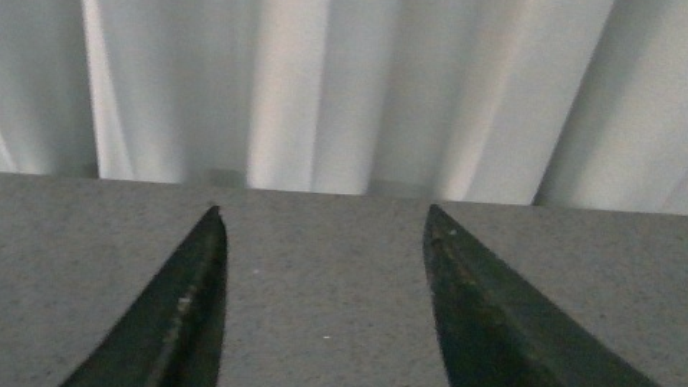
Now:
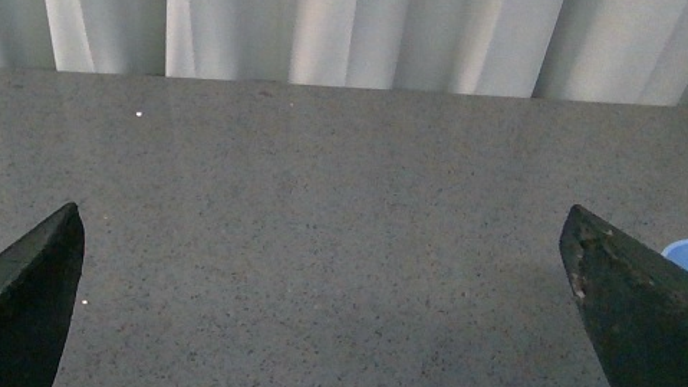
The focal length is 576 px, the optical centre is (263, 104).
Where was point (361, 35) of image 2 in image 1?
[328, 136]
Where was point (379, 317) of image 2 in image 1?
out of view
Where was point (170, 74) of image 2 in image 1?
[104, 176]
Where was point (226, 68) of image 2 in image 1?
[170, 168]
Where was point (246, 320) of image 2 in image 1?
out of view
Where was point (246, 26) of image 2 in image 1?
[192, 122]
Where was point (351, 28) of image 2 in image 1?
[315, 130]
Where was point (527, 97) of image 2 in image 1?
[528, 204]
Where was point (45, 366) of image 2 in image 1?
on the gripper
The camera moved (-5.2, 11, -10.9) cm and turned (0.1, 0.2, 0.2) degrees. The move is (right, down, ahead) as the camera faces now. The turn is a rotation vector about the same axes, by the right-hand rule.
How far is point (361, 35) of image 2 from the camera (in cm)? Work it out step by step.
In image 1: (328, 136)
Lens distortion: small
Without the rotation = (328, 136) rotated by (-0.1, -0.2, -0.2) degrees = (326, 137)
Disparity in y = 137 − 35 = 102 px
Pixels from centre = 137 − 104 = 33 px
Depth = (focal length × move down − pixels from centre × move ahead) ÷ disparity = (576 × 11 − 33 × (-10.9)) ÷ 102 = (6336 − (-359.7)) ÷ 102 = 6695.7 ÷ 102 = 65.6 cm
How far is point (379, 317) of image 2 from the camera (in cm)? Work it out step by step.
In image 1: out of view, so can't triangulate
Estimated depth ≈ 40.7 cm
